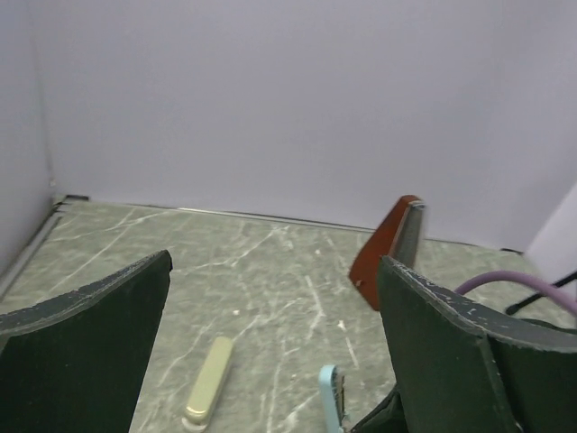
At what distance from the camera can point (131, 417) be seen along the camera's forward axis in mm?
114

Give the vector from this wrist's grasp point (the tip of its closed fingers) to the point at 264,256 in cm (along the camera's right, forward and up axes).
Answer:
(-3.9, 55.0, -5.7)

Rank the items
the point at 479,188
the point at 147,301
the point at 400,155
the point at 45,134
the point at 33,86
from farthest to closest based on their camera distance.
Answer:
the point at 479,188 → the point at 400,155 → the point at 45,134 → the point at 33,86 → the point at 147,301

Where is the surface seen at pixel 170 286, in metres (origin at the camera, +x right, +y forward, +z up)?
(-0.191, 0.579, -0.111)

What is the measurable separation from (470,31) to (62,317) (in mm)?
804

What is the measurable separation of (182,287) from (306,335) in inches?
8.56

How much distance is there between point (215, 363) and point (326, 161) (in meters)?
0.50

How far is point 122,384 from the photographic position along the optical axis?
10.5cm

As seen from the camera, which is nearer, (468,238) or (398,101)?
(398,101)

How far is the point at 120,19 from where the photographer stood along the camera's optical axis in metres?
0.58

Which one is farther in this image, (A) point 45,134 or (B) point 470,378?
(A) point 45,134

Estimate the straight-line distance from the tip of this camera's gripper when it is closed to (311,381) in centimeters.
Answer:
40.2

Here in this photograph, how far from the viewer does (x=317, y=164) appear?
78.3 centimetres

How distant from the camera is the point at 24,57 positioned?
0.56 m

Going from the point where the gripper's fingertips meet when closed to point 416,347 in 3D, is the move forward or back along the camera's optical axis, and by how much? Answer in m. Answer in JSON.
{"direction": "back", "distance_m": 0.047}

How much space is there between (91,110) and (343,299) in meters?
0.58

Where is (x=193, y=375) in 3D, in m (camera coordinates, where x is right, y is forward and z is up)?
(-0.122, 0.457, -0.204)

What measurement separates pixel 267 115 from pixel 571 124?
2.293 ft

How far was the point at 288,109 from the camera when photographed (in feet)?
2.32

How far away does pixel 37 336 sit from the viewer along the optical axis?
69 mm

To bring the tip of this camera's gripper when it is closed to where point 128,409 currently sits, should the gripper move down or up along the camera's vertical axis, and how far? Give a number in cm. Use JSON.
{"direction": "down", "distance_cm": 4.2}

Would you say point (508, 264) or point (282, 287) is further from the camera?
point (508, 264)

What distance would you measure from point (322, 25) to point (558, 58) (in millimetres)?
498

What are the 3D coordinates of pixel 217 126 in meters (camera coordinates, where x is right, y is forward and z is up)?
(-0.139, 0.707, 0.184)

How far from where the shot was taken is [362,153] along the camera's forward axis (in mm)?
782

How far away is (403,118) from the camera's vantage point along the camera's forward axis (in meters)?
0.75

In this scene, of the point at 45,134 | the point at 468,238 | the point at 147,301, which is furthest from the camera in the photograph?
the point at 468,238
